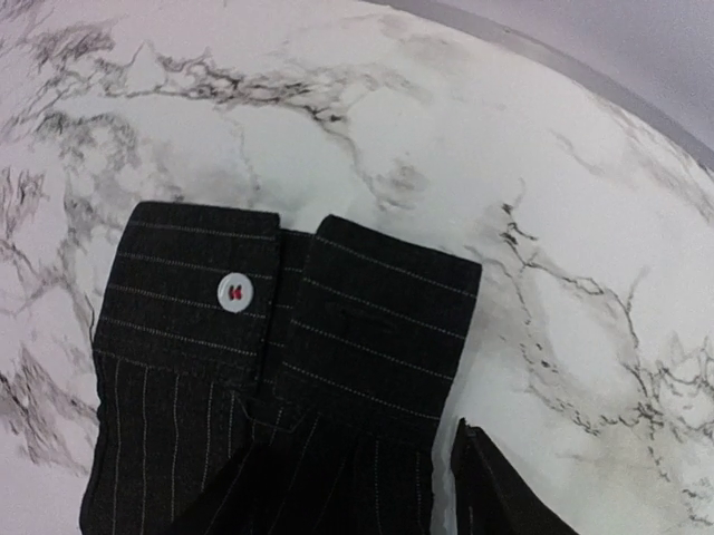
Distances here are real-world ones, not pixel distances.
### How far is the point at <111, 167> away from the point at <640, 173>?
20.9 cm

### How far is the point at <47, 466> away from the point at <669, 272>?
24.3 cm

### How far is the point at <482, 266> away from the point at <667, 127>?
12.2 cm

### The point at <640, 173> is how far from the camera?
11.4 cm

